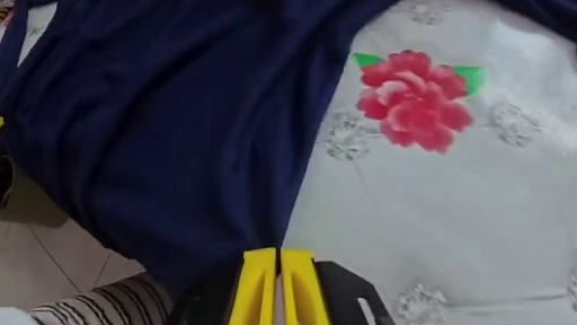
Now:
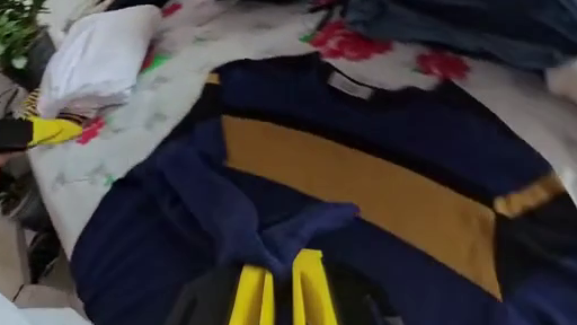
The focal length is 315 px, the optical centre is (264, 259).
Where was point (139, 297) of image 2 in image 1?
[57, 82]
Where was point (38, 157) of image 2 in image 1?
out of view
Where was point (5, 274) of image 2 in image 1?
out of view
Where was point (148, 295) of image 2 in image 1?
[65, 75]
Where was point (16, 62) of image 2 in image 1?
out of view
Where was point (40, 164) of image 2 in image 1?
out of view
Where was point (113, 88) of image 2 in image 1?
out of view
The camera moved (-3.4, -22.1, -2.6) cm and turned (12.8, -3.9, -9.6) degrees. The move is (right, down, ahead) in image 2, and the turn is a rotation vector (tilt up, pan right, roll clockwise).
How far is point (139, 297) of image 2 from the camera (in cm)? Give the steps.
In image 1: (57, 82)
Lens distortion: too large to triangulate
Estimated depth ≈ 37.8 cm
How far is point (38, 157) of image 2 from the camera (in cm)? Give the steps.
In image 1: out of view, so can't triangulate
Estimated depth ≈ 64.8 cm
